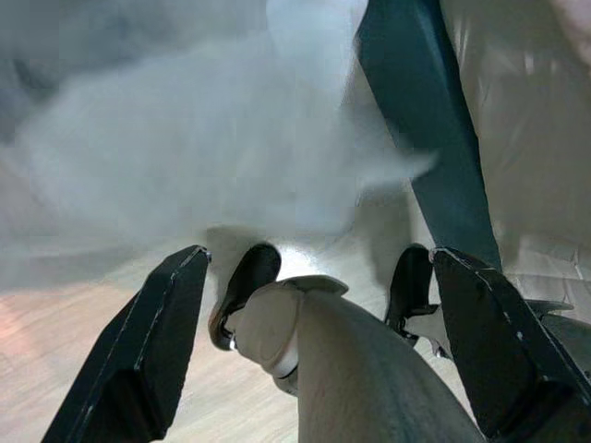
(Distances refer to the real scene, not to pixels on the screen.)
How far is the point at (97, 304) located from the point at (91, 300)? Tell me briefly.
Answer:
My estimate is 0.4 inches.
Taking depth into account, what's the distance between the point at (268, 426) and the point at (188, 349)? Tell me briefly.
Answer:
~25.8 inches
Is the point at (373, 235) nearer the camera than the point at (188, 349), or is it the reverse? Tell me briefly.
Answer:
It's the point at (188, 349).
Which one is less deep in the scene, the point at (475, 286) or the point at (268, 426)? Tell me briefly.
Answer:
The point at (475, 286) is closer to the camera.
From the camera's viewpoint, is the point at (528, 53) closer in than the point at (91, 300)? (Y/N)
Answer:
Y
What's the camera's distance to the point at (97, 304)? Tell me briefly.
Answer:
About 22.9 inches.
